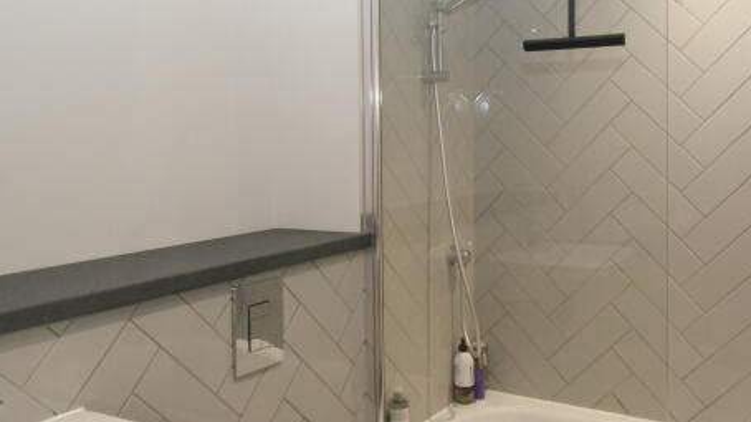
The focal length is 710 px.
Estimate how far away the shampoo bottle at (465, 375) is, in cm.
234.5
